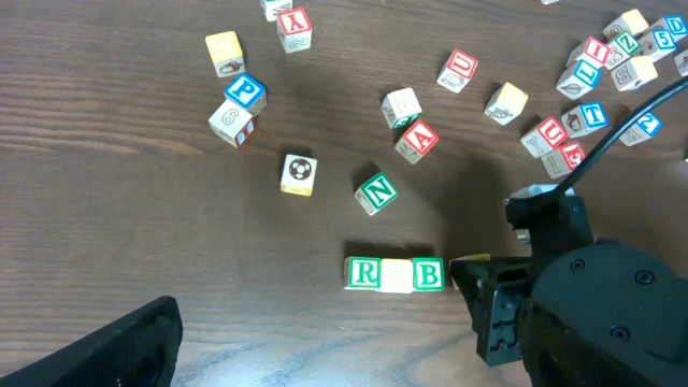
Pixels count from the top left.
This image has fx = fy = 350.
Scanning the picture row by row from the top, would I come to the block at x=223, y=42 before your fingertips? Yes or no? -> yes
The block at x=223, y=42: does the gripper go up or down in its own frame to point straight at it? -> up
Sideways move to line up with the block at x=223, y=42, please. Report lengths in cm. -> left: 12.3 centimetres
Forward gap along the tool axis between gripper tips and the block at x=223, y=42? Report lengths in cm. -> 30.7 centimetres
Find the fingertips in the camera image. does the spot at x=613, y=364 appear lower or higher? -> lower
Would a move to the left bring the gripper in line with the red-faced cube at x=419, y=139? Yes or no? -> no
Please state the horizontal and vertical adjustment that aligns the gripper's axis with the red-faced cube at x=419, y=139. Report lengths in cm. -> right: 7.5 centimetres, down: 3.5 centimetres
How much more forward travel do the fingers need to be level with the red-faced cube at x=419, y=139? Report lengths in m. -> 0.275 metres
